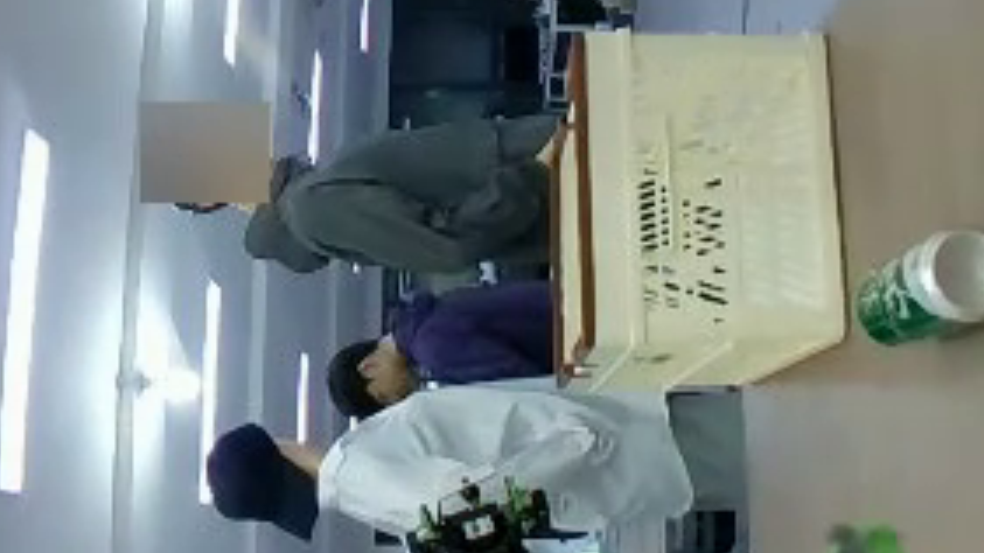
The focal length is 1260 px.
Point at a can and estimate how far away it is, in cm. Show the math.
Pixel: (943, 288)
Opposite edges: (910, 248), (958, 329)
Apparent span = √((958 - 910)² + (329 - 248)²) = 94 px
Real span ≈ 5.0 cm
Depth = focal length · real span / apparent span = 1260 · 5.0 / 94 = 67.0 cm
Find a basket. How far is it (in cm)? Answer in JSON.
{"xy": [702, 281], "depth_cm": 94.3}
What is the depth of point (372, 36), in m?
6.385
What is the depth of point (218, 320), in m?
5.551
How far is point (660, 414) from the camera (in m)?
2.212
